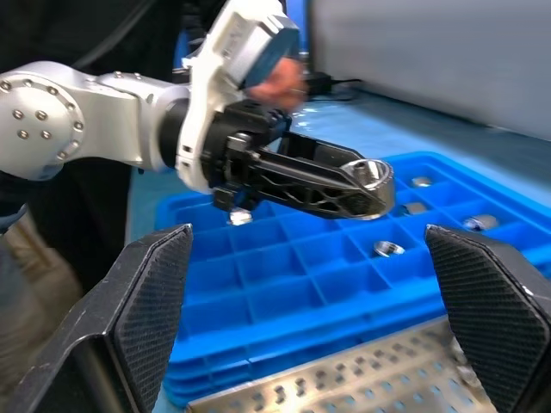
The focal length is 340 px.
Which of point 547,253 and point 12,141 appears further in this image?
point 547,253

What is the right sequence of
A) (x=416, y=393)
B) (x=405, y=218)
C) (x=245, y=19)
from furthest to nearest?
(x=405, y=218) → (x=416, y=393) → (x=245, y=19)

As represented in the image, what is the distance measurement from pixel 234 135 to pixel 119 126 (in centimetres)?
7.5

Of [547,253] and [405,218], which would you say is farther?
[405,218]

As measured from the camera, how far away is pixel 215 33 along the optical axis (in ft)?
0.571

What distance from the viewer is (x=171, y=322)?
3.25 inches

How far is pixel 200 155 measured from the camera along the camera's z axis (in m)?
0.191

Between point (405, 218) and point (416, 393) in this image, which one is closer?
point (416, 393)

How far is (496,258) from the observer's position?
7.2 centimetres

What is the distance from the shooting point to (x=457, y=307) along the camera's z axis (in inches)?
3.38

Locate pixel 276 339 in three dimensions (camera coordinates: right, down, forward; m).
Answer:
(0.002, 0.081, 0.206)

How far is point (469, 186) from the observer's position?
1.241 ft

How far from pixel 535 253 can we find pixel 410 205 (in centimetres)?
12.6

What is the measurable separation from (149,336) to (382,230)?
0.958ft

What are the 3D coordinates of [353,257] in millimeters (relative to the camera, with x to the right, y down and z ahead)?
(72, 45, 301)

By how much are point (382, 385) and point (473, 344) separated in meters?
0.163

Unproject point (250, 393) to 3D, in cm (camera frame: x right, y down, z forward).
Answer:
(-1.3, 11.2, 20.0)

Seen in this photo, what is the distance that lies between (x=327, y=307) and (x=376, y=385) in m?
0.058

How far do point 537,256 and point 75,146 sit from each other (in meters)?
0.332

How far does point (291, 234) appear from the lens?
33.2 centimetres

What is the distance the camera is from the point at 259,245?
329 millimetres

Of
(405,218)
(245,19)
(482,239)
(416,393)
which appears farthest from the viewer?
(405,218)

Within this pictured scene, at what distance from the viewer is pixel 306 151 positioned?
237 mm
